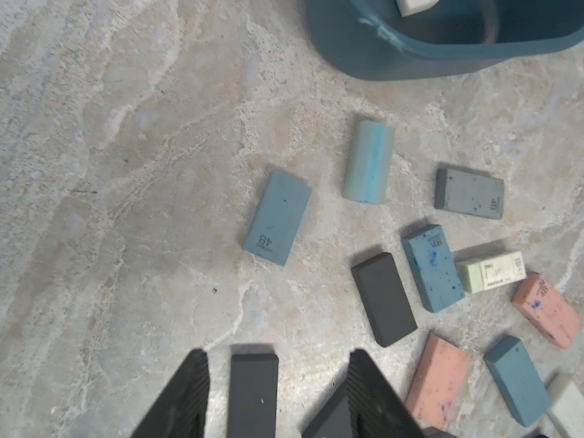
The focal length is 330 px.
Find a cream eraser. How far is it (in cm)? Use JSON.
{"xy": [489, 273], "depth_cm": 20.6}
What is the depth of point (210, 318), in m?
0.18
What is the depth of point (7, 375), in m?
0.16
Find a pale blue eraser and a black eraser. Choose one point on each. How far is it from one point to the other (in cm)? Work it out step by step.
Pale blue eraser: at (369, 159), depth: about 19.0 cm
Black eraser: at (253, 401), depth: about 17.1 cm
Gap across the image: about 13.4 cm
Depth gap = 19.0 - 17.1 = 1.9 cm
Straight-line distance = sqrt(gap across the image^2 + depth gap^2) = sqrt(13.4^2 + 1.9^2) = 13.5 cm
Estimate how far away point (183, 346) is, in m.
0.17
